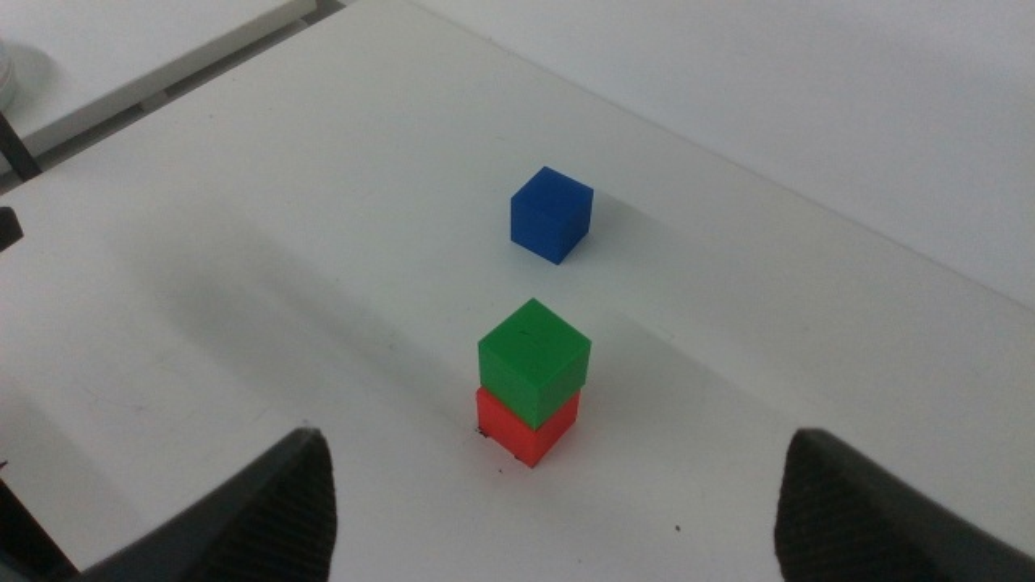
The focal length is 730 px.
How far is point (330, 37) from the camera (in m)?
0.79
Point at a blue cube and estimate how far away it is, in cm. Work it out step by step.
Pixel: (552, 202)
Edges: (531, 249), (567, 179)
Size in the image = sqrt((567 - 531)^2 + (249 - 179)^2) = 79 px
Actual size: about 6.4 cm
Distance = focal length * actual size / size in the image = 730 * 6.4 / 79 = 59.1 cm
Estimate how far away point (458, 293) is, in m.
0.59
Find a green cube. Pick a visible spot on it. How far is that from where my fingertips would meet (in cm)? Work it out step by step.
Where the fingertips would meet: at (558, 484), depth: about 11.9 cm
Green cube: at (534, 353), depth: about 43.4 cm
Forward = object depth - fingertip depth = 43.4 - 11.9 = 31.5 cm
Right of the fingertips: about 0.3 cm
Down from the fingertips: about 0.6 cm
Straight-line distance = sqrt(forward^2 + right^2 + down^2) = sqrt(31.5^2 + 0.3^2 + 0.6^2) = 31.5 cm
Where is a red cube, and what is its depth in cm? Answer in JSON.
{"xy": [526, 442], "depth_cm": 48.0}
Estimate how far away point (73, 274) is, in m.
0.59
